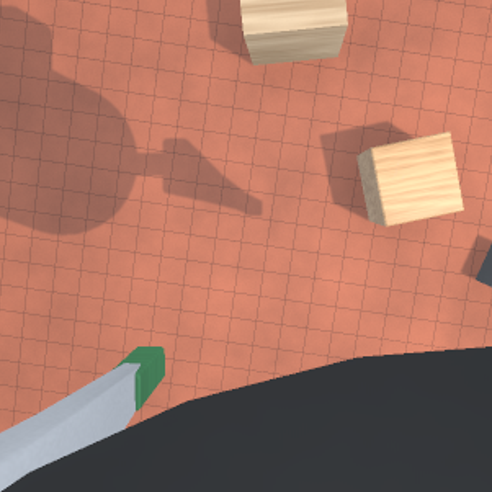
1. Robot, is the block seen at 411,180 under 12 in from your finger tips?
Yes
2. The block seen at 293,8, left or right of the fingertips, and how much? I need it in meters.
0.011 m left
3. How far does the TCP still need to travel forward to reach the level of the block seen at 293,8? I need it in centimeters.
About 9.7 cm
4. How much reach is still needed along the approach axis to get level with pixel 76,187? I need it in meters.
About 0.145 m
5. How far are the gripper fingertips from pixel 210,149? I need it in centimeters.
About 18.2 cm
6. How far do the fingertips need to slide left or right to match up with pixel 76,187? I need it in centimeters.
16.4 cm left
